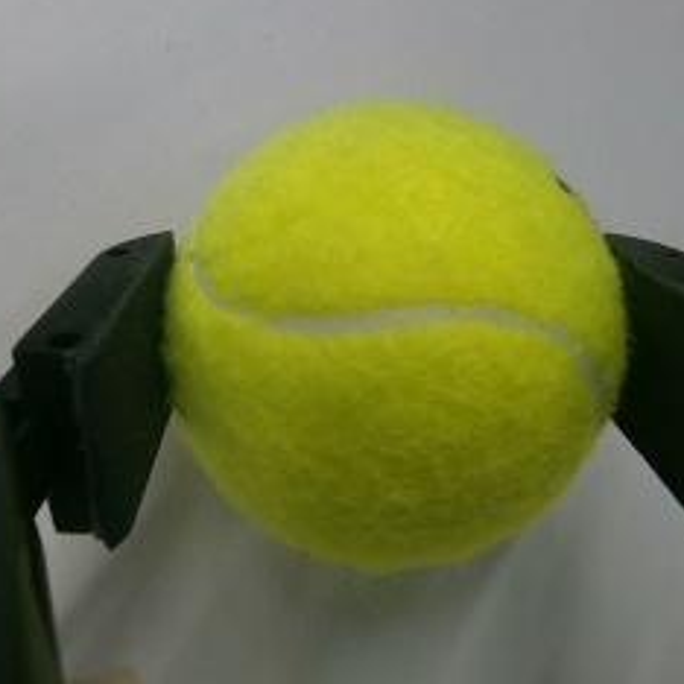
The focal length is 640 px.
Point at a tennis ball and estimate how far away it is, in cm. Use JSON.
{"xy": [393, 337], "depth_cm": 7.4}
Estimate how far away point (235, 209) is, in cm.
8.5
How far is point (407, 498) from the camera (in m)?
0.08
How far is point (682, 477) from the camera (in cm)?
8.8
